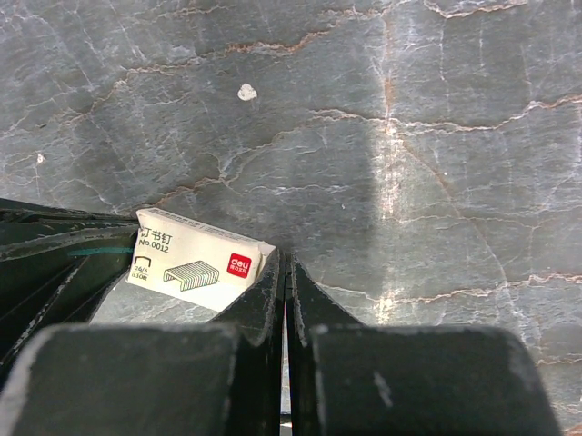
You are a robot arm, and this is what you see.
Q: lateral offset of the small white staple box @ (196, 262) from the end effector's fingertips. Roughly is fine.
Answer:
Left 0.04 m
